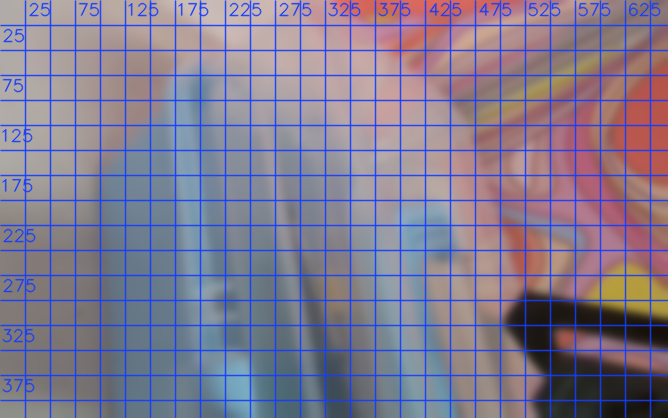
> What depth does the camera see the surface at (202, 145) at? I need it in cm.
Close to 15.2 centimetres.
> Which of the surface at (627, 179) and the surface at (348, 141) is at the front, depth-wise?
Pretty sure it's the surface at (348, 141).
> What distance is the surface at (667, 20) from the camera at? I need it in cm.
It's 70.2 centimetres away.
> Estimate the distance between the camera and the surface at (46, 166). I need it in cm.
Close to 17.5 centimetres.
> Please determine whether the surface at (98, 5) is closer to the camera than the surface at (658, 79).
Yes
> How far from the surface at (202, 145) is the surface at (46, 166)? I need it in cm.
It's about 8.2 centimetres.
